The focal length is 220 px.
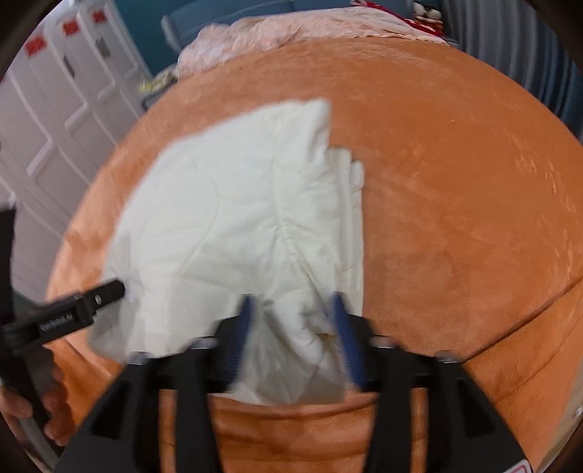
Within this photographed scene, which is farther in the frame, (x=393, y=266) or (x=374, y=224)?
(x=374, y=224)

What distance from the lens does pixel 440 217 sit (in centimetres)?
19.9

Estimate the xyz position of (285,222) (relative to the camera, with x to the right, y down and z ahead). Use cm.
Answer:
(-0.5, -1.3, 13.7)

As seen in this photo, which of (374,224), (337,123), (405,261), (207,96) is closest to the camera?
(405,261)

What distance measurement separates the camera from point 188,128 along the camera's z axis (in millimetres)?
467

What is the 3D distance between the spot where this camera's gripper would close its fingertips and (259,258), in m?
0.035

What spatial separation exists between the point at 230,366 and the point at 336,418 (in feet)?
0.432

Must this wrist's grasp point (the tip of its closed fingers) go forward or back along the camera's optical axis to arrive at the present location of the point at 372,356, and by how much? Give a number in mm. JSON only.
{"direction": "back", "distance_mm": 59}

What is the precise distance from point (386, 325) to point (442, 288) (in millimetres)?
62

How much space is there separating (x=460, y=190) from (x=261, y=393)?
0.281 metres

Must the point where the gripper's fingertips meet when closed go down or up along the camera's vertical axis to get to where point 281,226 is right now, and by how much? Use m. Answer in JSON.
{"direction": "up", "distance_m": 0.047}

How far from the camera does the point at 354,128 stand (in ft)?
1.000

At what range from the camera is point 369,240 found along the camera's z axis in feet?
0.680

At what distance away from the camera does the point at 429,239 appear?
0.191 metres

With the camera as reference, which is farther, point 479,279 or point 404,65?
point 404,65

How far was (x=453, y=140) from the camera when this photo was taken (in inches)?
9.96

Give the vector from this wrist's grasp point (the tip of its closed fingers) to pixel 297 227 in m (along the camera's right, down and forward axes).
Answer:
(0.002, -0.046, 0.006)

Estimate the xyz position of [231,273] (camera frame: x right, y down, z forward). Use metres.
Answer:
(-0.036, 0.017, 0.127)

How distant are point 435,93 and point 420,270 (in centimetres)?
44.3

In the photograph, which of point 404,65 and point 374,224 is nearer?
point 374,224

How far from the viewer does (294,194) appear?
14.3cm

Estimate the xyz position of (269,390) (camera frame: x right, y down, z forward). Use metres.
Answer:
(-0.013, 0.076, 0.099)

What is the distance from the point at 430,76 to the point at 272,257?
2.171 feet

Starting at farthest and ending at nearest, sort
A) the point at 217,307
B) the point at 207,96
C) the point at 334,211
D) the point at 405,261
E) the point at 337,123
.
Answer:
the point at 207,96 > the point at 337,123 > the point at 405,261 > the point at 334,211 > the point at 217,307

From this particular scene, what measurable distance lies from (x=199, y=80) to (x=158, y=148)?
0.673 metres

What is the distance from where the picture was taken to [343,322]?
92 mm

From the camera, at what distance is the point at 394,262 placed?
190mm
